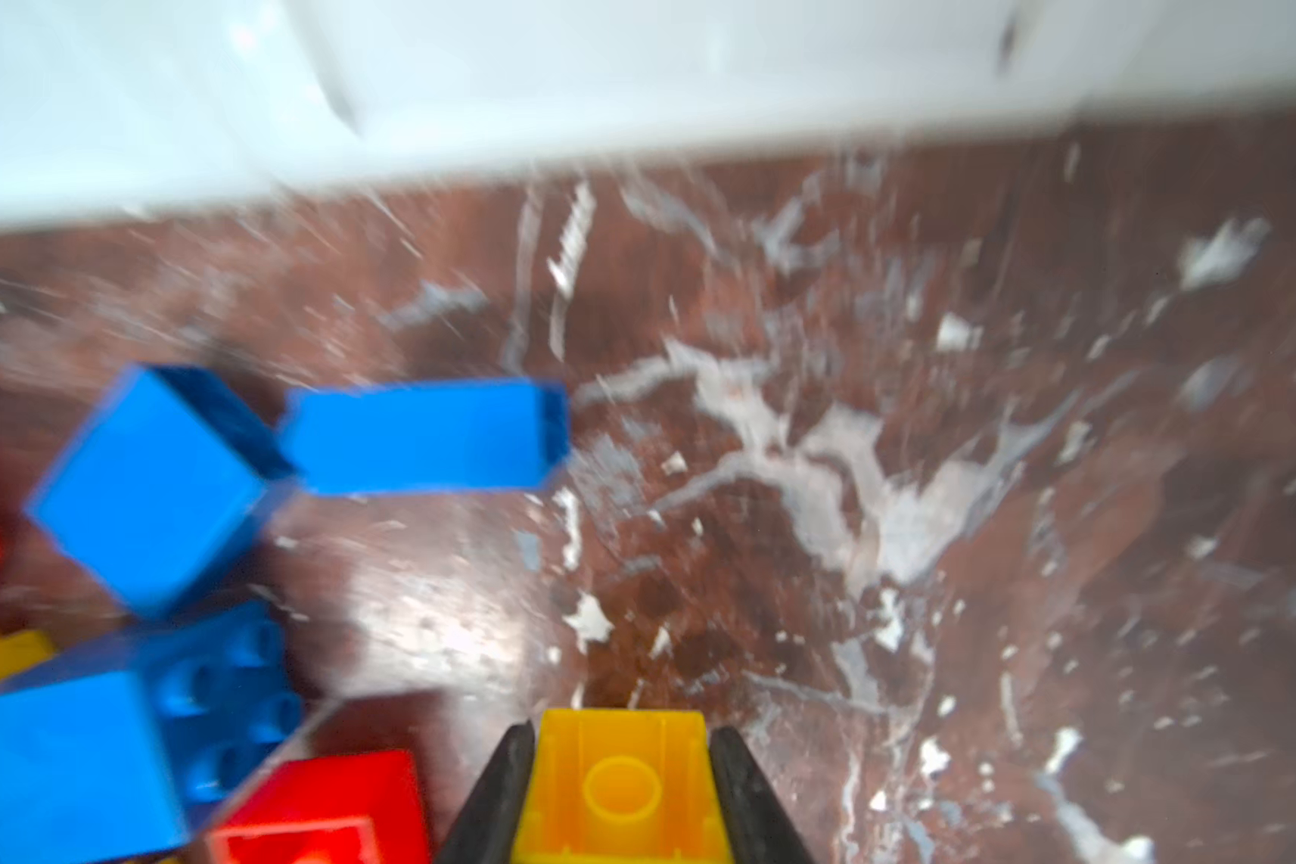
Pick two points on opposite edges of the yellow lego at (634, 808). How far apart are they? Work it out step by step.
Actual size ≈ 2.9 cm
Edges: (523, 808), (719, 808)
Apparent size = 719 - 523 = 196 px
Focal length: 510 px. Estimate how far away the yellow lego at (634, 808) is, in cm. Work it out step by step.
Depth = focal length · actual size / apparent size = 510 · 2.9 / 196 = 7.5 cm
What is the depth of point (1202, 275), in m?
0.100
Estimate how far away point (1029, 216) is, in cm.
10.0
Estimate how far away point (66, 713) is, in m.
0.092
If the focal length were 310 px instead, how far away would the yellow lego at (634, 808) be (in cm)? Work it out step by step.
Depth = focal length · actual size / apparent size = 310 · 2.9 / 196 = 4.6 cm
